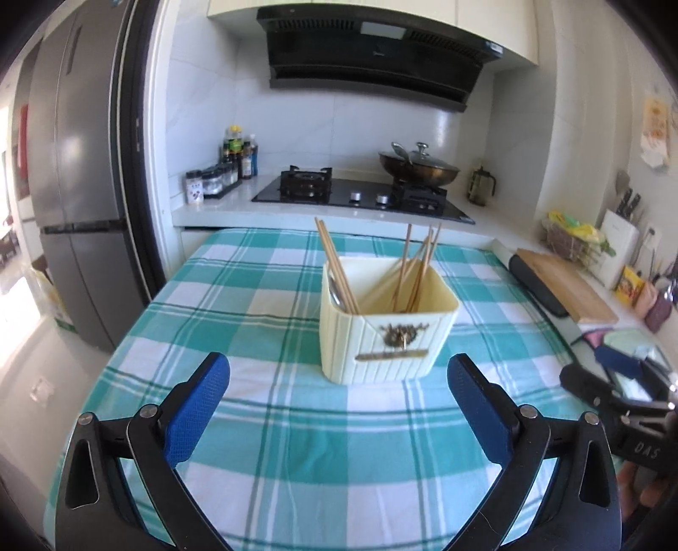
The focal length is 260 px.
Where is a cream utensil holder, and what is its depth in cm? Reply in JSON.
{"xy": [361, 349], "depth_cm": 28.7}
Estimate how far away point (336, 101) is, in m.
0.975
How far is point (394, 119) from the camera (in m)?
1.015
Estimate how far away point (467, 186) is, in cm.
115.8
